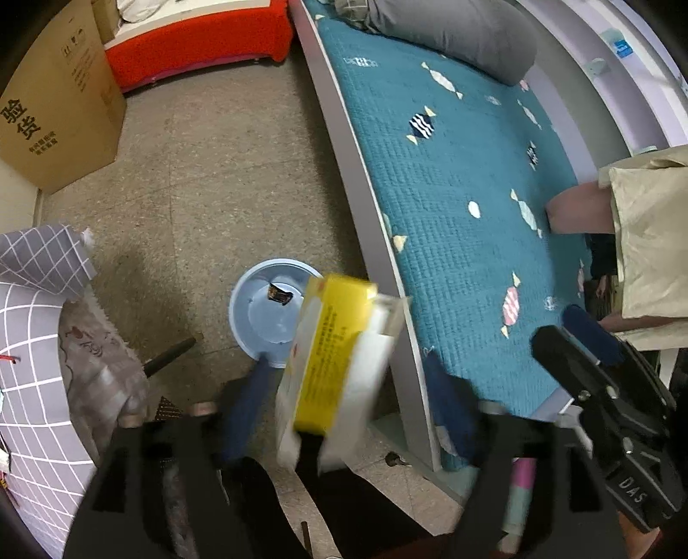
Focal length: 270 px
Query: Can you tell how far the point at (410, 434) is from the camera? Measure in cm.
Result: ~58.7 centimeters
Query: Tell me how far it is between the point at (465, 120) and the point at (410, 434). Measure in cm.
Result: ~89.4 centimeters
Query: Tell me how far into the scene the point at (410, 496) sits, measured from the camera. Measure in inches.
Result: ~35.9 inches
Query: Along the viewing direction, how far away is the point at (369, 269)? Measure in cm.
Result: ~62.1 centimeters
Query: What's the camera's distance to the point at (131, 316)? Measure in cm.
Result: ~66.1 centimeters
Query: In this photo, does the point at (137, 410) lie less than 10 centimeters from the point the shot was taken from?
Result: No
